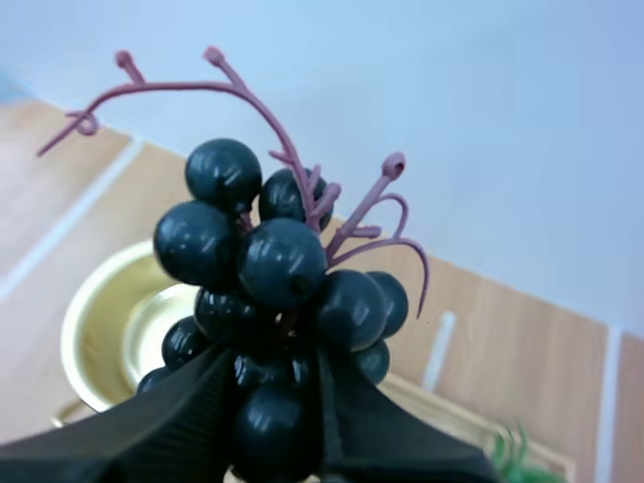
- Say how much deeper pixel column 451, row 390 sits than the grapes near column 273, row 262. In millimeters, please.
- around 280 mm
- Find a pot. Give the pixel, then the depth in millimeters.
- column 112, row 322, 372 mm
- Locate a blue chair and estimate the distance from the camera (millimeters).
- not in the image
